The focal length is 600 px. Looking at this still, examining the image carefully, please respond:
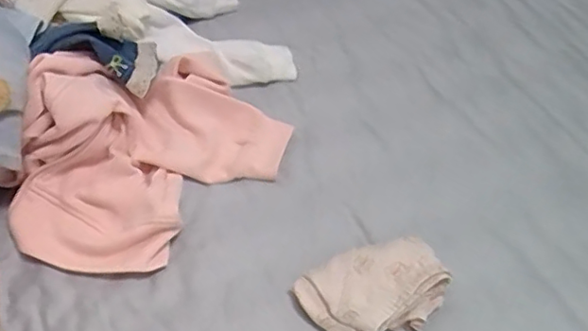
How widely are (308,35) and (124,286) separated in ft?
1.544

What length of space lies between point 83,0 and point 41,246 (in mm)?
331

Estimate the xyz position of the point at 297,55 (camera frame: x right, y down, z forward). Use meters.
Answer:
(0.004, -0.157, 0.866)

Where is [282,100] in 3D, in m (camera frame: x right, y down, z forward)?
(-0.016, -0.086, 0.806)

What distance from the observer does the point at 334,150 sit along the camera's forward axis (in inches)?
29.53

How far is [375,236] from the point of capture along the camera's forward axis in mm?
647

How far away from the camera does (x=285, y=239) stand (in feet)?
2.128

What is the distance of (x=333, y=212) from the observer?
0.675 m

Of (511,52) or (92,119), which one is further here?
(511,52)

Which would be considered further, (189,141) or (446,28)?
(446,28)

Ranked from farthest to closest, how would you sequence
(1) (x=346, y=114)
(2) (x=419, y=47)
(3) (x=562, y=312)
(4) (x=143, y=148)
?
1. (2) (x=419, y=47)
2. (1) (x=346, y=114)
3. (4) (x=143, y=148)
4. (3) (x=562, y=312)

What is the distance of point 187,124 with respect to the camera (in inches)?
28.76

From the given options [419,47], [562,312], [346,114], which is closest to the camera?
[562,312]

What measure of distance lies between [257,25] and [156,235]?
408 millimetres

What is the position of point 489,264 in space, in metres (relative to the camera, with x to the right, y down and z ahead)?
(0.203, 0.103, 0.631)

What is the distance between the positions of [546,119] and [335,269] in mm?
378

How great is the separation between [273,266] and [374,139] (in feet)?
0.759

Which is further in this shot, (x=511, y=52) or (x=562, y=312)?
(x=511, y=52)

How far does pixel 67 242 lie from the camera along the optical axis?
0.634m

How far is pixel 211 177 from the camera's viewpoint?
69.5 cm

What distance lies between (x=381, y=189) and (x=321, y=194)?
71 millimetres

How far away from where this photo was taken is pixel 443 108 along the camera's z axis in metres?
0.808

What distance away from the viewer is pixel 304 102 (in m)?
0.803
